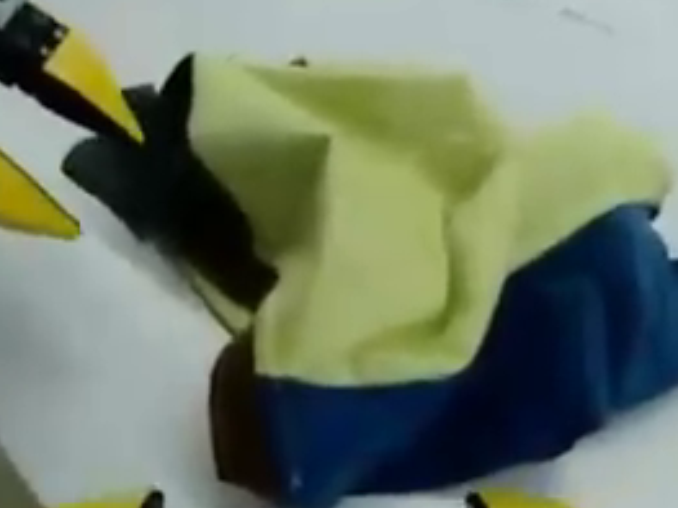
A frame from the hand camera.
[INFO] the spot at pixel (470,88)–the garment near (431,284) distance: 5.1 inches
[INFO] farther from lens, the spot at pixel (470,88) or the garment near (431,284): the spot at pixel (470,88)
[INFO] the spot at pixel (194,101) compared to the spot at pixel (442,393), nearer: the spot at pixel (442,393)
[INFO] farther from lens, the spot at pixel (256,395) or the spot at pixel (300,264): the spot at pixel (300,264)
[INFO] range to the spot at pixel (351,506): 6.3 inches
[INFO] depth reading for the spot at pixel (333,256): 6.0 inches
